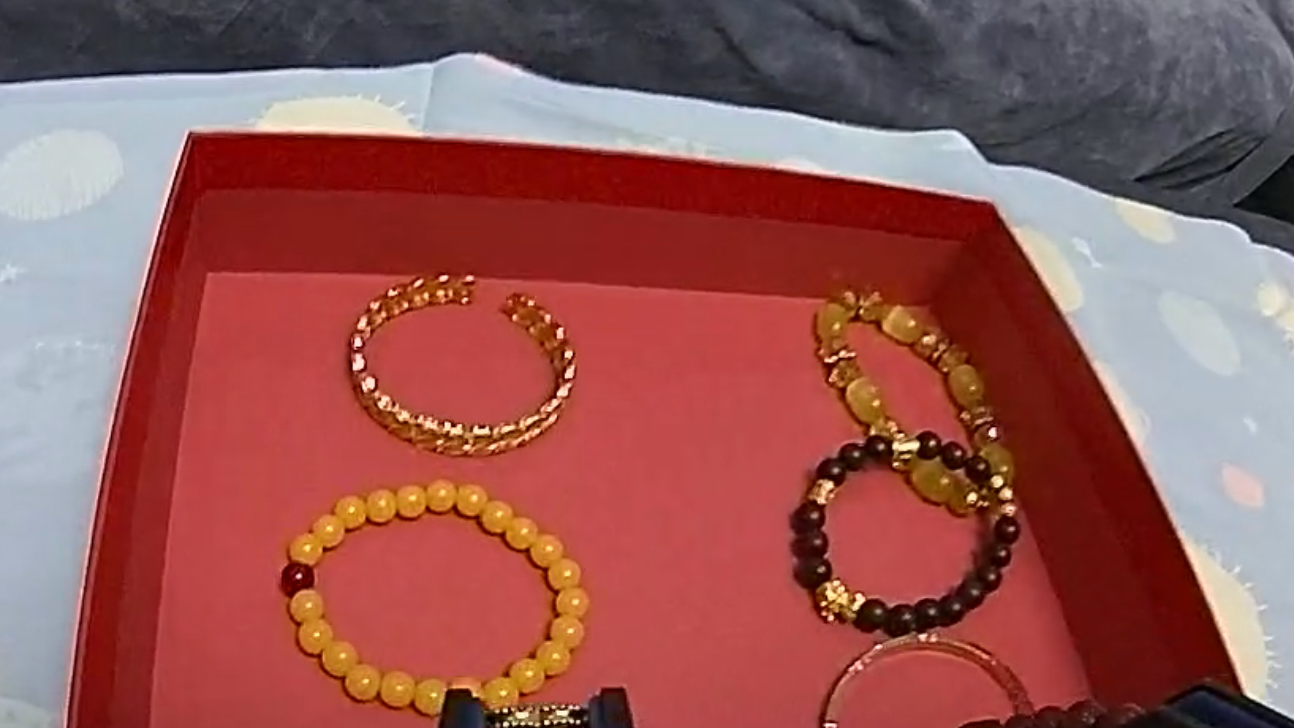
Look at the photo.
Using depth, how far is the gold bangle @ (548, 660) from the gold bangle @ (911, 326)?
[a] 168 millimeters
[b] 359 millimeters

a

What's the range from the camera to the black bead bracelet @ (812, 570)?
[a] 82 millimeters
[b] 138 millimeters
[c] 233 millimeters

c

